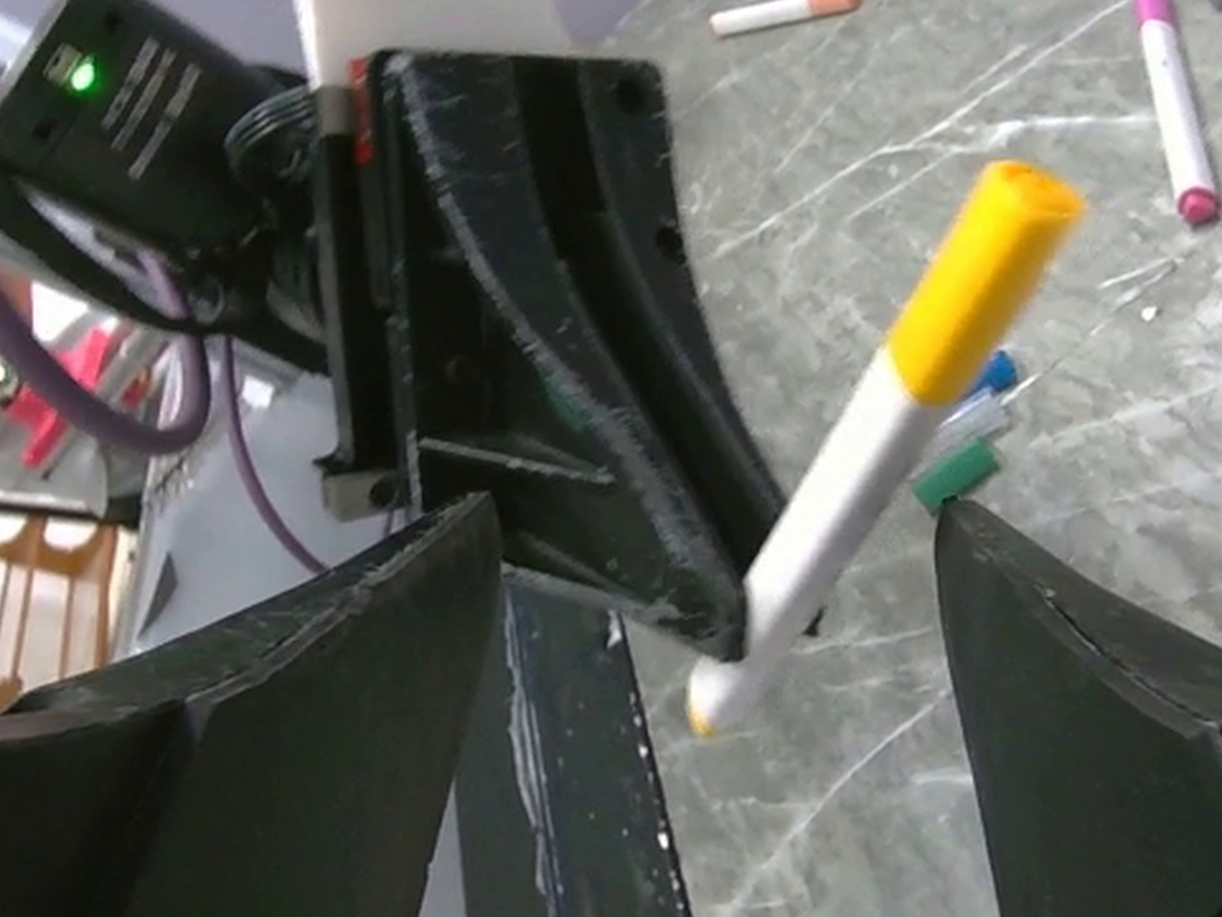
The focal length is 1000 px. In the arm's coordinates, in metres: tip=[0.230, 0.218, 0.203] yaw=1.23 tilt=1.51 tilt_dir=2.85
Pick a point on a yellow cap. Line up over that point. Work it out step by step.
Yellow cap: pixel (1020, 212)
Spot straight below the gripper: (768, 549)
Error right in the picture ≈ 0.062 m
Error up in the picture ≈ 0.009 m
Picture right, in the arm's axes = (cos(yaw), sin(yaw)) = (cos(1.23), sin(1.23)) = (0.334, 0.942)
Picture up, in the arm's axes = (-sin(yaw), cos(yaw)) = (-0.942, 0.334)
Move = error right × picture right + error up × picture up = 0.062 × (0.334, 0.942) + 0.009 × (-0.942, 0.334) = (0.012, 0.061) m
New position = tip + move = (0.230, 0.218) + (0.012, 0.061) = (0.242, 0.279) m
Distance to move = √(0.012² + 0.061²) = 0.062 m
Lined up before the move (within 0.02 m)? 0.062 ≥ 0.02, so no
